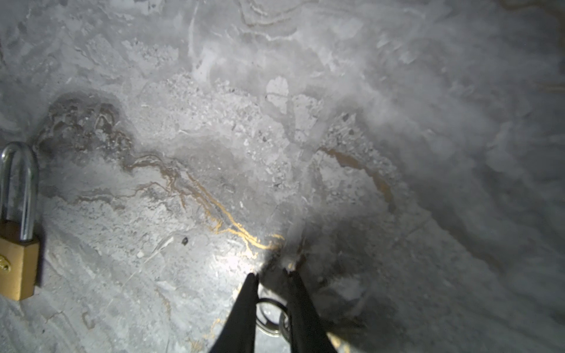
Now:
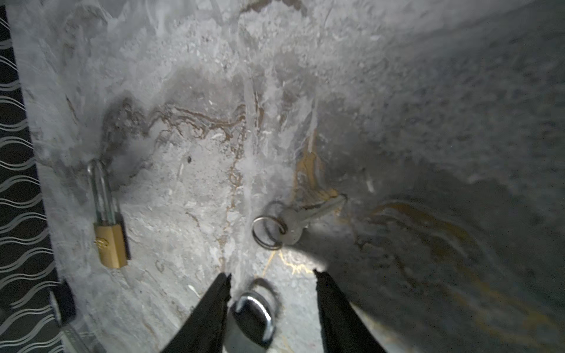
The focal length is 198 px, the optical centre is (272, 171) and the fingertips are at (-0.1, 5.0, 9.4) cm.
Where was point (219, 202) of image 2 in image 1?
[210, 308]
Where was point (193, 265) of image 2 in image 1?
[143, 347]
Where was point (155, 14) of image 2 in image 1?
[200, 51]
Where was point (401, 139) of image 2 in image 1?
out of view
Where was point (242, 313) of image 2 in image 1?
out of view
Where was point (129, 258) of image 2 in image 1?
[38, 285]
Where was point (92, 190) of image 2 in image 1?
[3, 178]
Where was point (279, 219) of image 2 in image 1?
out of view
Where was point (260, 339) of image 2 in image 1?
out of view
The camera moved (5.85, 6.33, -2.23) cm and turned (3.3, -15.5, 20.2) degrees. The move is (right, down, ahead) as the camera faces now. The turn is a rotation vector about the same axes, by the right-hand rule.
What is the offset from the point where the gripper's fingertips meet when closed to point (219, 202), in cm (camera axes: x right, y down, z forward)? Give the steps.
Same point in image 1: (210, 308)
Lens distortion: small
Without the rotation = (210, 308) rotated by (-3.3, 15.5, -20.2) degrees = (317, 327)
Disparity in y = 327 − 202 = 125 px
Pixels from centre = 327 − 171 = 156 px
Depth = (focal length × move down − pixels from centre × move ahead) ÷ disparity = (198 × 6.33 − 156 × (-2.23)) ÷ 125 = (1253.34 − (-347.88)) ÷ 125 = 1601.22 ÷ 125 = 12.8 cm
Right of the camera = (x − centre x) × depth ÷ focal length = (219 − 272) × 12.8 ÷ 198 = -3.4 cm
Down from the camera = (y − centre y) × depth ÷ focal length = (202 − 171) × 12.8 ÷ 198 = 2.0 cm
Offset = (right, down, depth) − fingertips = (-3.4, 2.0, 12.8) − (-0.1, 5.0, 9.4) = (-3.3, -3.0, 3.4) cm
If I closed now, would that point be between the fingertips? no
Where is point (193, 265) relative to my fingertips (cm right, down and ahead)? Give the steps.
Same point in image 1: (143, 347)
Lens distortion: small
Without the rotation = (143, 347) rotated by (-3.3, 15.5, -20.2) degrees = (268, 375)
Disparity in y = 375 − 265 = 110 px
Pixels from centre = 375 − 171 = 204 px
Depth = (focal length × move down − pixels from centre × move ahead) ÷ disparity = (198 × 6.33 − 204 × (-2.23)) ÷ 110 = (1253.34 − (-454.92)) ÷ 110 = 1708.26 ÷ 110 = 15.5 cm
Right of the camera ≈ -6.2 cm
Down from the camera ≈ 7.0 cm
Offset = (right, down, depth) − fingertips = (-6.2, 7.0, 15.5) − (-0.1, 5.0, 9.4) = (-6.1, 2.0, 6.1) cm
If I closed now, would that point be between the fingertips? no
